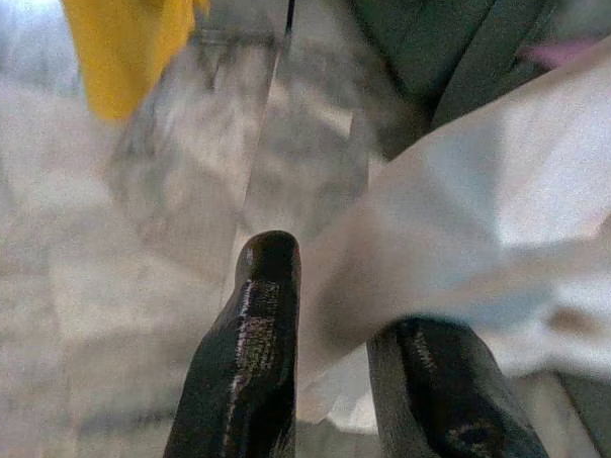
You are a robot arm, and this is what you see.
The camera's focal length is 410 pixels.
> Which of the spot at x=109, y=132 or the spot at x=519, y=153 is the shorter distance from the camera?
the spot at x=519, y=153
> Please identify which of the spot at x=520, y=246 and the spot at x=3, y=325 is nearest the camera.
the spot at x=520, y=246
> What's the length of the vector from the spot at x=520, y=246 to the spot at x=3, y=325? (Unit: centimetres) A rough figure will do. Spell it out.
seventy-eight centimetres
